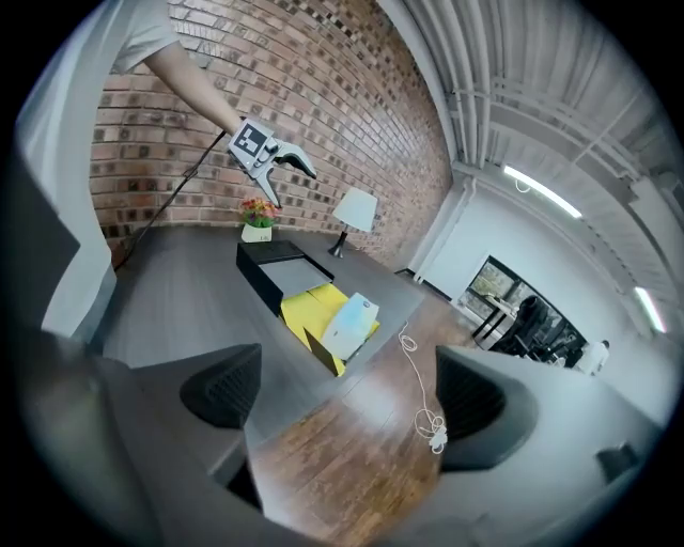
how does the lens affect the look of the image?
it's a fisheye view, so straight lines bend and the corners are black.

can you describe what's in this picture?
a fisheye view from a gripper shows a grey table with an open black and yellow box, a lamp and a small flower pot by a brick wall, while someone's arm holds another gripper over the table.

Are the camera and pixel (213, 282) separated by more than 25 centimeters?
Yes.

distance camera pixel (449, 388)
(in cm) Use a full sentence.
Pixel (449, 388) is at a depth of 6.4 centimeters.

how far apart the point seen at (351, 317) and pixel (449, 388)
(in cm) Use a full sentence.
The direct distance between the point seen at (351, 317) and pixel (449, 388) works out to 27.4 centimeters.

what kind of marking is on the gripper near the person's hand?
it has a black and white square marker that looks like a fiducial tag.

